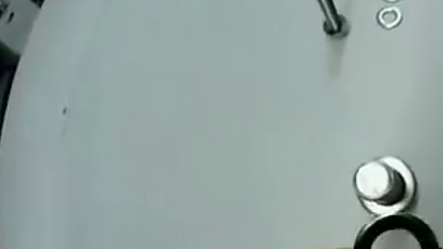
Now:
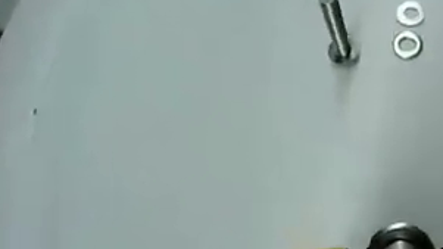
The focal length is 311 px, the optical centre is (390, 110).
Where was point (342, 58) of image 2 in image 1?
[334, 31]
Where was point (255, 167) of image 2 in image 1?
[263, 127]
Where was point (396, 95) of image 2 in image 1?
[381, 58]
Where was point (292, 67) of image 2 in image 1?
[293, 43]
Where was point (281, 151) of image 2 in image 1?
[286, 112]
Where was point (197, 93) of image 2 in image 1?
[214, 73]
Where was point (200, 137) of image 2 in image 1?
[217, 108]
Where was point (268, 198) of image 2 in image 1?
[275, 152]
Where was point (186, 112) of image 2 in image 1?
[204, 89]
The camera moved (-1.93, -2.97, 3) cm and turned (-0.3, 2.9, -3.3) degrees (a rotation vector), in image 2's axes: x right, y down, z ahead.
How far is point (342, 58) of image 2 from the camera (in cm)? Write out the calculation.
Same point in image 1: (334, 31)
Lens distortion: small
With the camera's turn undone = (334, 31) rotated by (0.3, -2.9, 3.3) degrees = (322, 25)
Parallax in y = 25 − 58 = -33 px
Pixels from centre = 25 − 110 = -85 px
Depth = (focal length × move down − pixels from centre × move ahead) / parallax = (311 × (-2.97) − (-85) × 3) / (-33) = (-923.67 − (-255)) / (-33) = -668.67 / (-33) = 20.3 cm
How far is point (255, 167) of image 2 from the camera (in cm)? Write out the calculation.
Same point in image 1: (263, 127)
Lens distortion: too large to triangulate
Depth by eye ≈ 18.0 cm
